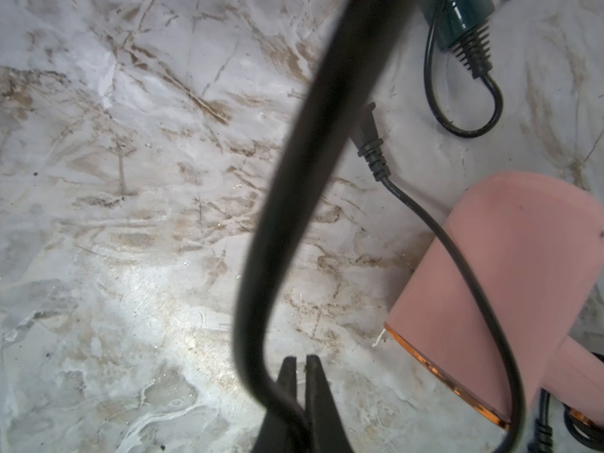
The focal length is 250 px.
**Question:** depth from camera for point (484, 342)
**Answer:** 12 centimetres.

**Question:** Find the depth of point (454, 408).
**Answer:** 19 centimetres.

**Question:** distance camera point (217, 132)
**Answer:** 17 centimetres.

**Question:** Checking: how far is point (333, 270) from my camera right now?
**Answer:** 18 centimetres.

